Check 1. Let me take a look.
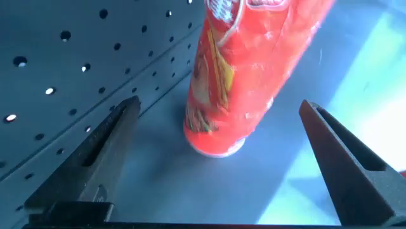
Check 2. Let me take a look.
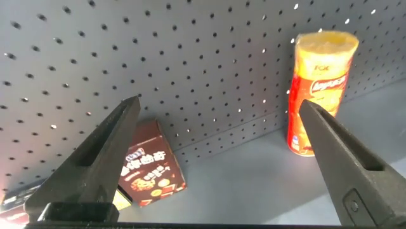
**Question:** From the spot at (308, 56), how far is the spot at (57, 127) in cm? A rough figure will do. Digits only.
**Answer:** 35

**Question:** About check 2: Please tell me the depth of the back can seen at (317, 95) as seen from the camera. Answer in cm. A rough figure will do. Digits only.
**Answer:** 30

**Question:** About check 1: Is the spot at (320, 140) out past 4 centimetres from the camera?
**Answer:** yes

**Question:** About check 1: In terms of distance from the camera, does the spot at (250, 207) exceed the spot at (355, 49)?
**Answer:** no

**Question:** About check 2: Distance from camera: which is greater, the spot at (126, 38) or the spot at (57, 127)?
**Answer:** spot at (57, 127)

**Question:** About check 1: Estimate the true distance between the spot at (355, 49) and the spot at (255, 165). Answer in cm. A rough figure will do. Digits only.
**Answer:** 24

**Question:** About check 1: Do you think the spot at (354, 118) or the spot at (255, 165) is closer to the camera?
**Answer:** spot at (255, 165)

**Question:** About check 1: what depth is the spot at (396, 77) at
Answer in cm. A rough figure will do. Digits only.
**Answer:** 28

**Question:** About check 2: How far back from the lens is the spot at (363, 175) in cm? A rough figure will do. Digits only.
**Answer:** 8

